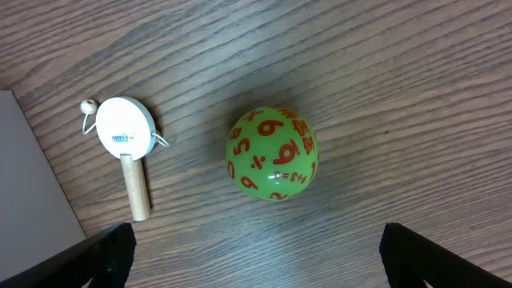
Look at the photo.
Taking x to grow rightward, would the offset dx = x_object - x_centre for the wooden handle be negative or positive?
Negative
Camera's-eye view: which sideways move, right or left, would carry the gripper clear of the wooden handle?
Right
